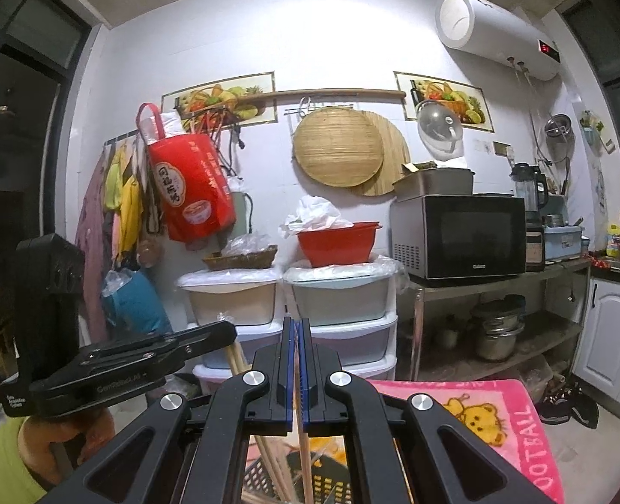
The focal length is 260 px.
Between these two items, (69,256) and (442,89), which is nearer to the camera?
(69,256)

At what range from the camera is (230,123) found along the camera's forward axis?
1.044 m

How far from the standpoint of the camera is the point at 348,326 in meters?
0.766

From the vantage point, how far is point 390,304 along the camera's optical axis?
2.639 ft

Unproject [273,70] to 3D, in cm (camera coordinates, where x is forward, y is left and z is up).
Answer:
(103.8, 16.1, 87.9)

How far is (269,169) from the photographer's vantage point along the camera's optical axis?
1.074m

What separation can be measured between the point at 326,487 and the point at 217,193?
90.1cm

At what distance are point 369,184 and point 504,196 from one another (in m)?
0.560

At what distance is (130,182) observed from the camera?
97.3 cm

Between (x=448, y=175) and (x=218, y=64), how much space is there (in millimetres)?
1178

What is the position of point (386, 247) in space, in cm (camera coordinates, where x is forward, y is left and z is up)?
(110.4, -33.1, 2.3)

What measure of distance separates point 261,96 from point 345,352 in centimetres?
110.3

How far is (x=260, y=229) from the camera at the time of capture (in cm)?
109.4

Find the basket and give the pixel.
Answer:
(323, 494)

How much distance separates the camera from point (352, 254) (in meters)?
0.809

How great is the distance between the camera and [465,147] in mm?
1096

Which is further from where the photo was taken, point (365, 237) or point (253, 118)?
point (253, 118)

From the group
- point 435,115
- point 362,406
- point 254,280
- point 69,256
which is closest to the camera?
point 362,406
